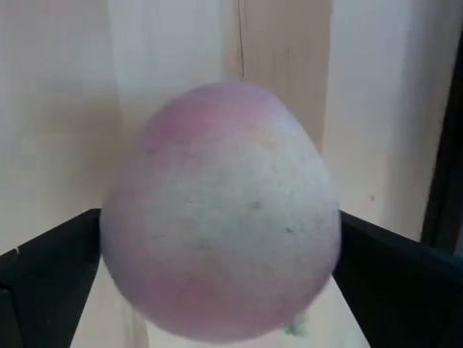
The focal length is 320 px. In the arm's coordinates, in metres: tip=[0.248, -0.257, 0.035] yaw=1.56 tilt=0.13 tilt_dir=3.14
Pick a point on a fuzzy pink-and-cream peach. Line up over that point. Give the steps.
Fuzzy pink-and-cream peach: pixel (219, 213)
Going straight down, the gripper lands at: (220, 227)
Error right in the image ≈ -0.003 m
Error up in the image ≈ 0.017 m
Image right, in the arm's axes = (cos(yaw), sin(yaw)) = (cos(1.56), sin(1.56)) = (0.011, 1.000)
Image up, in the arm's axes = (-sin(yaw), cos(yaw)) = (-1.000, 0.011)
Move = error right × image right + error up × image up = -0.003 × (0.011, 1.000) + 0.017 × (-1.000, 0.011) = (-0.017, -0.003) m
Target = tip + move = (0.248, -0.257) + (-0.017, -0.003) = (0.231, -0.260) m
Length of the move = √((-0.017)² + (-0.003)²) = 0.017 m
Already lined up (within 0.02 m)? 0.017 < 0.02, so yes
